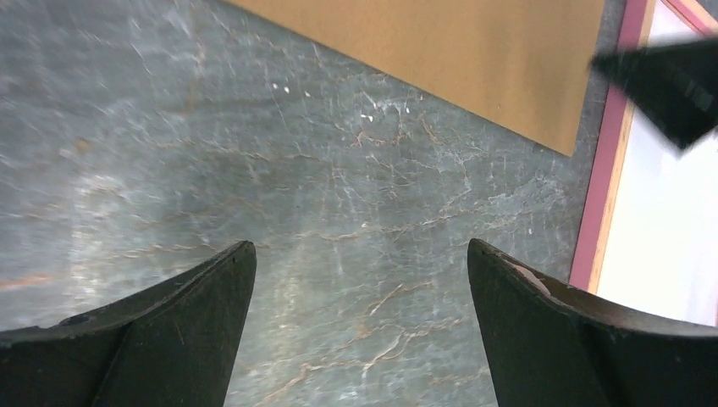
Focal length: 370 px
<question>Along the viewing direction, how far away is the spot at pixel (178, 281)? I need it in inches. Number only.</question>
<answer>4.0</answer>
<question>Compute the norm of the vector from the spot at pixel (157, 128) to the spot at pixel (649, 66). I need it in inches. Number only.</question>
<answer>11.1</answer>
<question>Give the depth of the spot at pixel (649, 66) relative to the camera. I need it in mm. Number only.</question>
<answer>209</answer>
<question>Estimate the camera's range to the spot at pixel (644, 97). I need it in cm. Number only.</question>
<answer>21.3</answer>
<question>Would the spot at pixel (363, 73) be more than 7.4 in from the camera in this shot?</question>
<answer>Yes.</answer>
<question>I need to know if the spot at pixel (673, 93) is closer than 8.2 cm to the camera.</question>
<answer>No.</answer>
